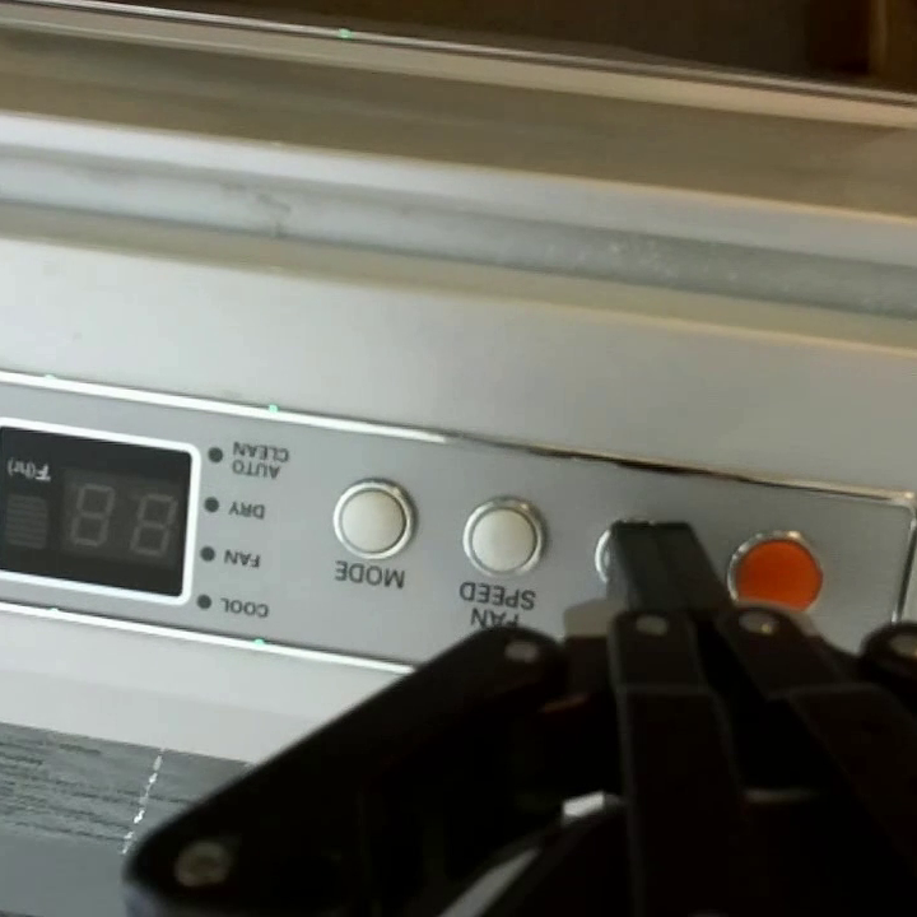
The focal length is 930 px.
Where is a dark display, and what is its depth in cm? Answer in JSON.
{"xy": [91, 520], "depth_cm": 18.7}
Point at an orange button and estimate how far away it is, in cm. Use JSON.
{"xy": [774, 575], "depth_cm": 17.8}
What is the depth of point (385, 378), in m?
0.179
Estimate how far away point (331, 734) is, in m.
0.103
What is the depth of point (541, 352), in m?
0.176
